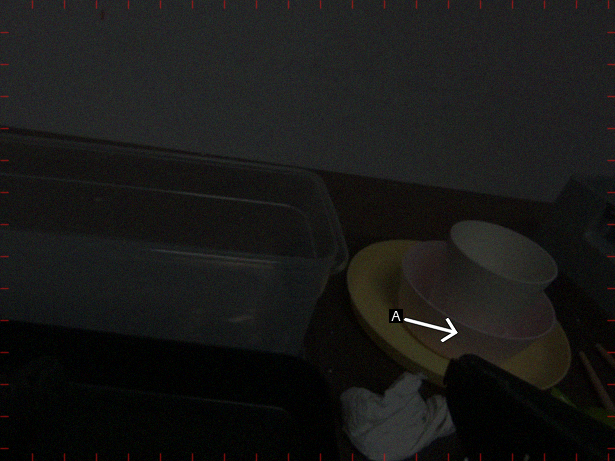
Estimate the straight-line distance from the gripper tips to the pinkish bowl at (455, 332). It's 0.255 metres.
